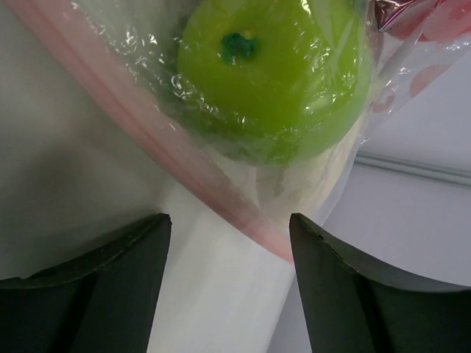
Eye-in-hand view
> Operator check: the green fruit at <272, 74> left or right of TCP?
My answer: right.
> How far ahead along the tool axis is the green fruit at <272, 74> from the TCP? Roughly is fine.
About 1cm, forward only.
